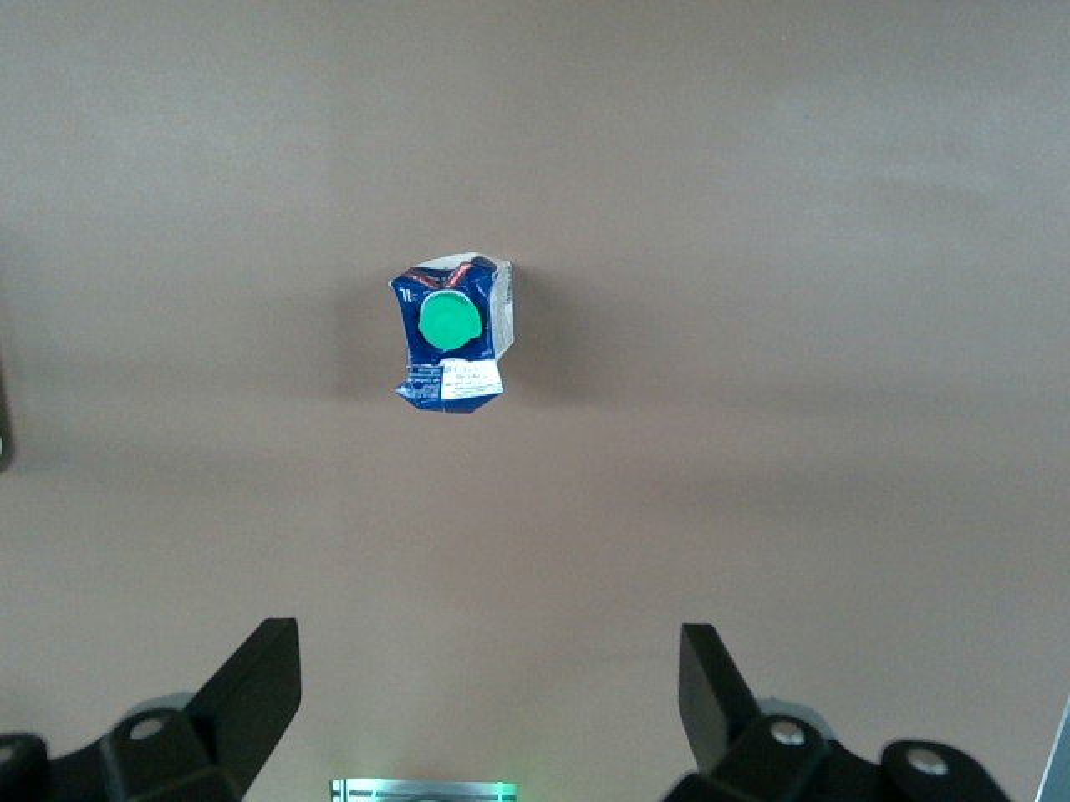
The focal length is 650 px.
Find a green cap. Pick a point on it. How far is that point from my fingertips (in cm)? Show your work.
Where the fingertips would meet: at (496, 639), depth ≈ 16.4 cm
Green cap: at (452, 321), depth ≈ 36.3 cm
Forward = object depth - fingertip depth = 36.3 - 16.4 = 19.9 cm
Right of the fingertips ≈ -3.8 cm
Down from the fingertips ≈ -10.6 cm
Total distance = √(forward² + right² + down²) = √(19.9² + (-3.8)² + (-10.6)²) = 22.9 cm
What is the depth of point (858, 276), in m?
0.55
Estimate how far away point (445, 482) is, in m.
0.59
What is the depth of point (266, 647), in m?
0.13
